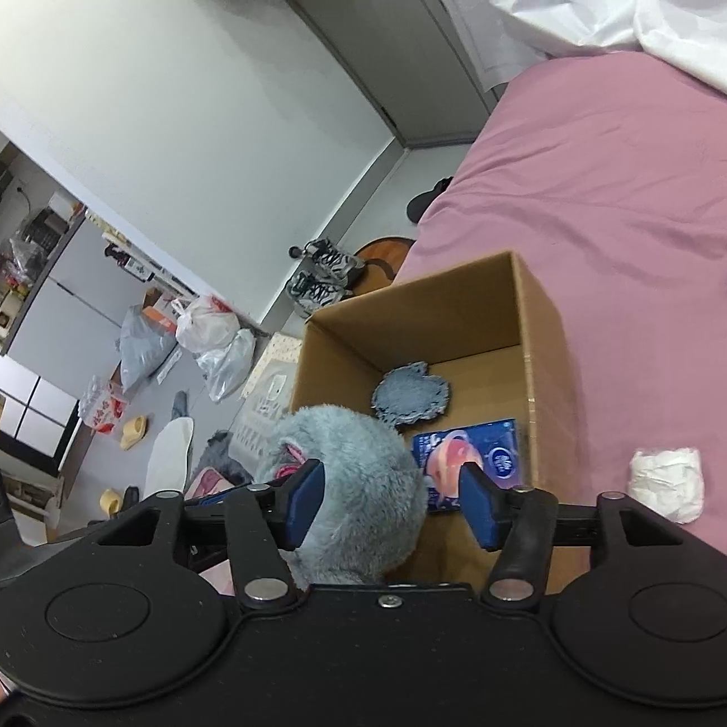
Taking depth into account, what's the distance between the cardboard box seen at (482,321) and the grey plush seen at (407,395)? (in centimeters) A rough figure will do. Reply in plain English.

A straight line from the cardboard box seen at (482,321) to the grey plush seen at (407,395) would be 8 centimeters long.

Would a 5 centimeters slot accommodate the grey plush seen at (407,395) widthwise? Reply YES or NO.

NO

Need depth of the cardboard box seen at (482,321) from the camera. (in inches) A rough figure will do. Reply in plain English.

The cardboard box seen at (482,321) has a depth from the camera of 11 inches.

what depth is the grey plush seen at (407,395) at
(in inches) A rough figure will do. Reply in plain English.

The estimated depth of the grey plush seen at (407,395) from the camera is 12 inches.

